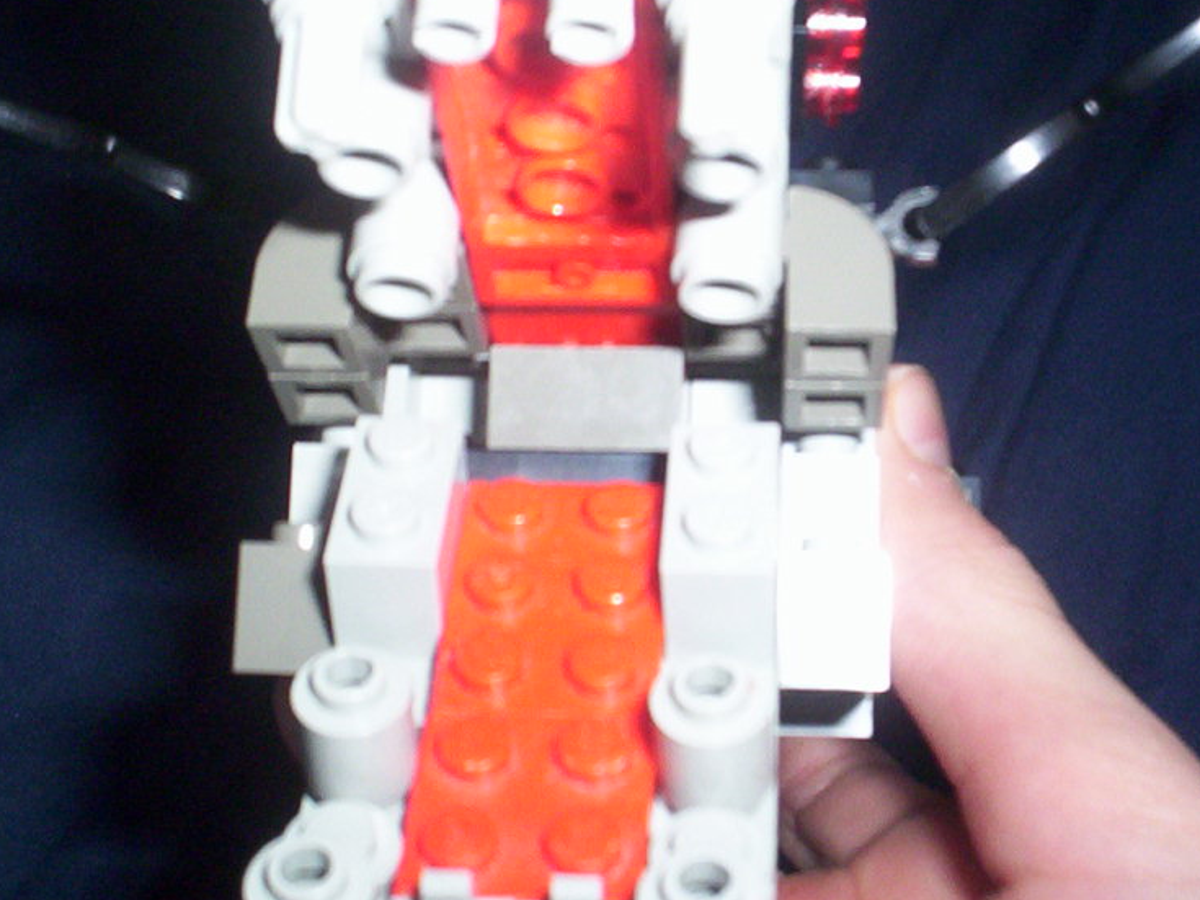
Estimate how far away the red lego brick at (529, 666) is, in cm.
15.1
